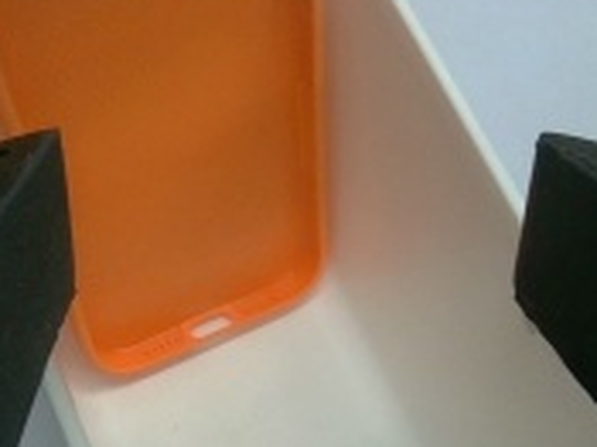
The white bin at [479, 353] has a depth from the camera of 0.171 m.
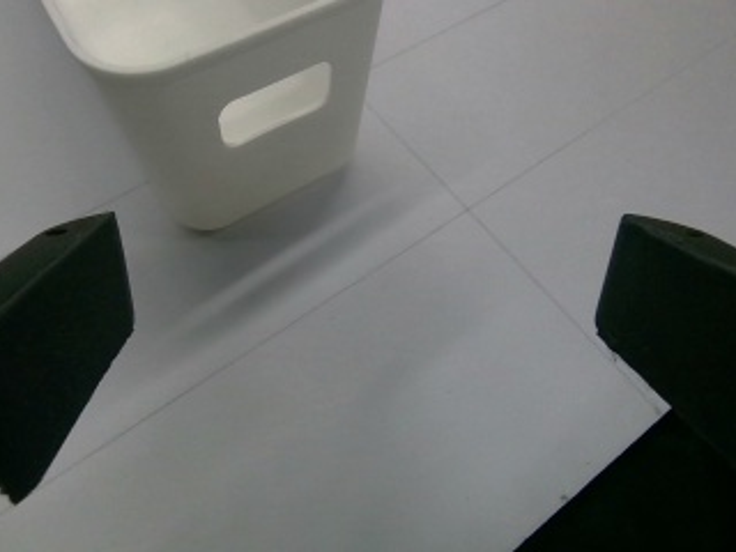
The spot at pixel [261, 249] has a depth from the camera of 0.206 m.
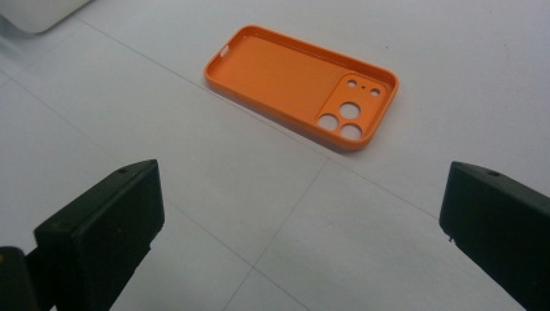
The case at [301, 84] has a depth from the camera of 0.241 m.
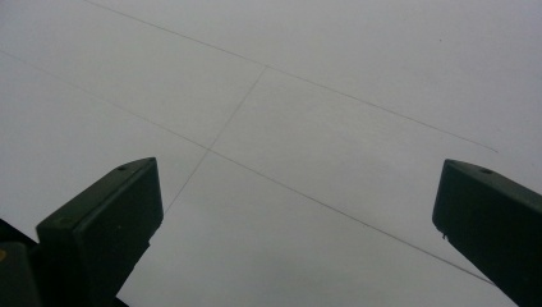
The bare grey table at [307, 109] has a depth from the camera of 0.223 m.
